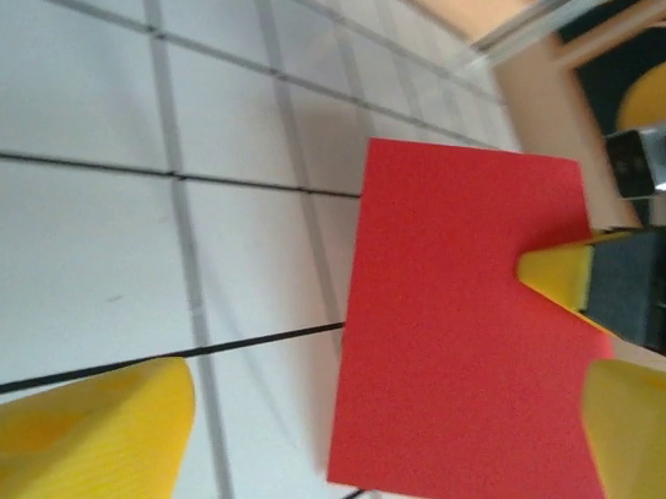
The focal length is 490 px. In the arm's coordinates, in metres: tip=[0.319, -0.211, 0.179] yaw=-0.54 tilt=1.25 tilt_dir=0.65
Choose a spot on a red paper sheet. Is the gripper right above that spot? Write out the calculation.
Red paper sheet: at (464, 364)
Spot straight below the gripper: (52, 463)
Offset right in the image ≈ 0.154 m
Offset up in the image ≈ 0.056 m
Image right, in the arm's axes = (cos(yaw), sin(yaw)) = (cos(-0.54), sin(-0.54)) = (0.858, -0.514)
Image up, in the arm's axes = (-sin(yaw), cos(yaw)) = (0.514, 0.858)
Move = offset right × image right + offset up × image up = 0.154 × (0.858, -0.514) + 0.056 × (0.514, 0.858) = (0.161, -0.031) m
Goal = tip + move = (0.319, -0.211) + (0.161, -0.031) = (0.480, -0.242) m
Length of the move = √(0.161² + (-0.031)²) = 0.164 m
Lined up (within 0.02 m)? 0.164 ≥ 0.02, so no
